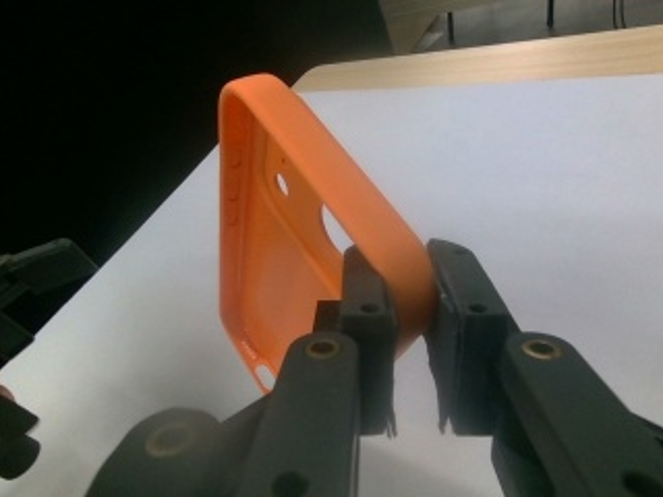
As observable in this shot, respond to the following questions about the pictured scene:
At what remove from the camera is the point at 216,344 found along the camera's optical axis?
0.358 meters

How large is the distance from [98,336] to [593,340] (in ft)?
1.404

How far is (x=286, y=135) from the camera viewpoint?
0.104 m

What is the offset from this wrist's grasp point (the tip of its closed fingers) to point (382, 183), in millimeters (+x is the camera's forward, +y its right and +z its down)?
(272, 27, -62)

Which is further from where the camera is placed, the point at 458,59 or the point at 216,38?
the point at 216,38

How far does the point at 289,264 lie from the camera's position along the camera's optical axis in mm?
152

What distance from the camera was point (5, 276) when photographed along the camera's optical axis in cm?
25.3

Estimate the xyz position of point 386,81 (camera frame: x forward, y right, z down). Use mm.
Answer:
(543, 67, -203)

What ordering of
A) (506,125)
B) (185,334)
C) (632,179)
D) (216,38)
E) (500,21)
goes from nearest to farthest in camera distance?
(632,179), (506,125), (185,334), (216,38), (500,21)

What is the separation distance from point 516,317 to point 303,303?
146 mm

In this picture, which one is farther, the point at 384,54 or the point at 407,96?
the point at 384,54

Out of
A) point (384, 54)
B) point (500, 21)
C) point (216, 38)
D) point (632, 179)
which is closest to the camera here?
point (632, 179)

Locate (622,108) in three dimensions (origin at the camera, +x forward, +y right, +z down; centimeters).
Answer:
(30.5, 20.7, -10.0)

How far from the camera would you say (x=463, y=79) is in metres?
0.466

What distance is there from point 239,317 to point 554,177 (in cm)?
22.7

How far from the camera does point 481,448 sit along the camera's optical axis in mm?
214

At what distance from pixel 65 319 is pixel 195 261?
0.177 m

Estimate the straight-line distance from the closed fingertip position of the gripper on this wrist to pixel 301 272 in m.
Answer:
0.042

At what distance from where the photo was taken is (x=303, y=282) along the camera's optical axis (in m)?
0.148

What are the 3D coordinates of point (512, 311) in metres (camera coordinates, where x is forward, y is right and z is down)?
(0.251, 0.104, 0.036)

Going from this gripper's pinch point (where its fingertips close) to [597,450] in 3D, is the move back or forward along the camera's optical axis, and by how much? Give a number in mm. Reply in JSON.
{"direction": "back", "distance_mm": 66}

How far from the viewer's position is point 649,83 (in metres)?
0.308

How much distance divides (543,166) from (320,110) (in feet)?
0.947

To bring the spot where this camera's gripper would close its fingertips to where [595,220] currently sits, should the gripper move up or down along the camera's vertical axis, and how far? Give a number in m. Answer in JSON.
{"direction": "up", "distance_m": 0.023}

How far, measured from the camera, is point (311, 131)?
0.342ft

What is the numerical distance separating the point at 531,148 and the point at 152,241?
15.90 inches

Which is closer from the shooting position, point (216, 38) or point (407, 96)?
point (407, 96)
